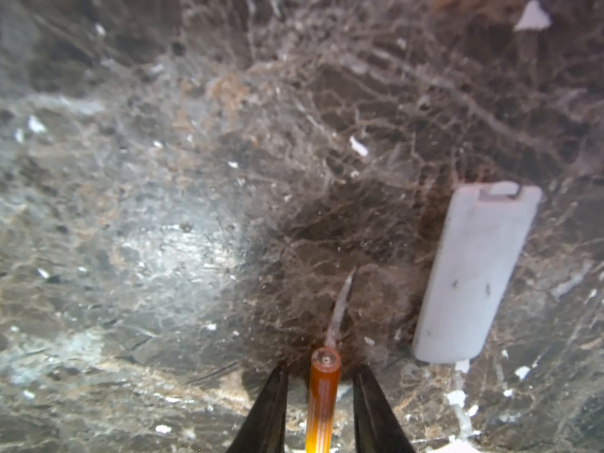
Where along the depth axis is pixel column 179, row 56, counting from the camera in cm? Leave out the unit.

6.6

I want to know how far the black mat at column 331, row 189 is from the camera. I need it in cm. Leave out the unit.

black mat not visible

Can the camera see the loose white battery cover right now? Yes or no?

yes

What's the range from the camera to pixel column 520, row 101 in cm? Leave out the unit.

6.6

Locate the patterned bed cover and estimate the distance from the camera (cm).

not found

